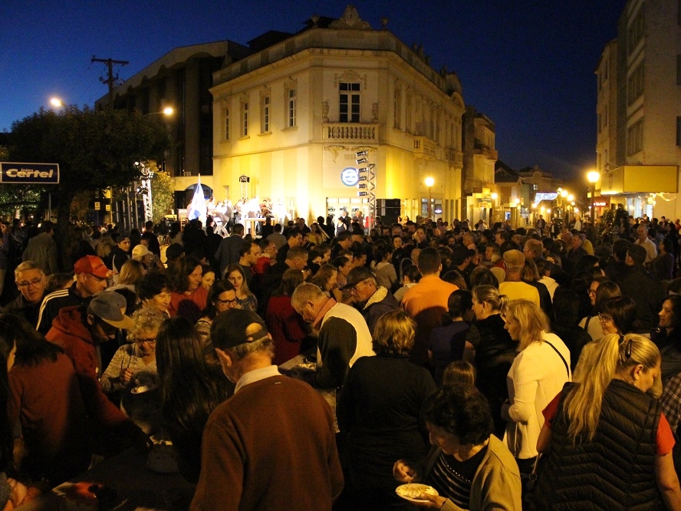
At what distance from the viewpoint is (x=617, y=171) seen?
114ft

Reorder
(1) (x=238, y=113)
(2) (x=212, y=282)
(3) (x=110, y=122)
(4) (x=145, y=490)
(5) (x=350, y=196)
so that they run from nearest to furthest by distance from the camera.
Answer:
(4) (x=145, y=490)
(2) (x=212, y=282)
(3) (x=110, y=122)
(5) (x=350, y=196)
(1) (x=238, y=113)

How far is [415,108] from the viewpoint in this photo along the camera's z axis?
37419 millimetres

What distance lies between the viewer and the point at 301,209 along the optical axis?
1290 inches

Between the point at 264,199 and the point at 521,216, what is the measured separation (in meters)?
51.1

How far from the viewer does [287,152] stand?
3394 cm

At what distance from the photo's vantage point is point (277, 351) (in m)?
5.91

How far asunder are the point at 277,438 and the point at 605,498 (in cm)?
160

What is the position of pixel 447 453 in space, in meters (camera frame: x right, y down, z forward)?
(0.50, 0.93, 3.01)

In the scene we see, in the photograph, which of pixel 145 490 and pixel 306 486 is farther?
pixel 145 490

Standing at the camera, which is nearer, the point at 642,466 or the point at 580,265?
the point at 642,466

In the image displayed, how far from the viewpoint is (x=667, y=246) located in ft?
35.9

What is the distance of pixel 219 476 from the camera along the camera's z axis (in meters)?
2.33

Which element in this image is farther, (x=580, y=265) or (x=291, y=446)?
(x=580, y=265)

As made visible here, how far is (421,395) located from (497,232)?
33.2ft

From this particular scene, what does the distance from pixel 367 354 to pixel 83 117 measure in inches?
999

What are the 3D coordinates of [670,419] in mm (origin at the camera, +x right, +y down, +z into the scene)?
(1963, 973, 3811)

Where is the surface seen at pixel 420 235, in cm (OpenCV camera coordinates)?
(164, -40, 1318)

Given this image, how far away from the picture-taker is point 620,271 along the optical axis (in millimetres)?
7917

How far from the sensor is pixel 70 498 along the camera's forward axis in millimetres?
3060

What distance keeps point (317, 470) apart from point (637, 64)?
36.7m

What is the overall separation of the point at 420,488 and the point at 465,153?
52.6 metres

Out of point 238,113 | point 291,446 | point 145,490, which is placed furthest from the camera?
point 238,113
